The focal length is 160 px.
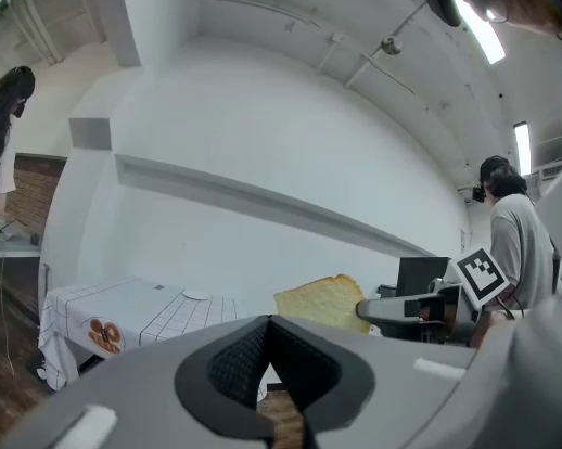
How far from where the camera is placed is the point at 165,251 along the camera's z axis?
78.0 centimetres

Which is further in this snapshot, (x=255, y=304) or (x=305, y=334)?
(x=255, y=304)

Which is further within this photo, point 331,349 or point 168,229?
point 168,229

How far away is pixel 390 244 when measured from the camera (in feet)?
4.49

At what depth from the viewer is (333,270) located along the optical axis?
112.0 centimetres

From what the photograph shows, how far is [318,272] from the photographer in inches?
42.34

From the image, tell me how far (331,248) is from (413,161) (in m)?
1.43

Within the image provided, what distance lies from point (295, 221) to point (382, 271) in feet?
3.11

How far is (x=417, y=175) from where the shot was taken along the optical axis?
1.46 metres

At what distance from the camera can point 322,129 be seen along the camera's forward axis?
110.6 cm

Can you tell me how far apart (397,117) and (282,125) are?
129.5 cm

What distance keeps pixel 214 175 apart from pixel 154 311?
2.434ft

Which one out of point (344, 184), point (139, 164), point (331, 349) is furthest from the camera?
point (344, 184)

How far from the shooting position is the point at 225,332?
0.08 metres

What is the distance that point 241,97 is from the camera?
0.95 meters

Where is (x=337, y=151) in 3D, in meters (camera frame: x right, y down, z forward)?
(0.413, -0.536, 1.123)

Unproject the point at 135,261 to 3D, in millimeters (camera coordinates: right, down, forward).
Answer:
(-816, 195, 709)

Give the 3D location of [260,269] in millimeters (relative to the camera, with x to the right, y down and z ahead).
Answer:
(-120, 270, 949)

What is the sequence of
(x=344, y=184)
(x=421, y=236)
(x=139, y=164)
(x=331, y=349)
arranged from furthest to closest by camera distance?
(x=421, y=236)
(x=344, y=184)
(x=139, y=164)
(x=331, y=349)

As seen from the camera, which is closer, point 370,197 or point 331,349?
point 331,349

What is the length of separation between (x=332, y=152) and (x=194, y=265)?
3.808ft

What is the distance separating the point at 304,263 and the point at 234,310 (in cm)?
52.5

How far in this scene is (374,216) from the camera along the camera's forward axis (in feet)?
3.82
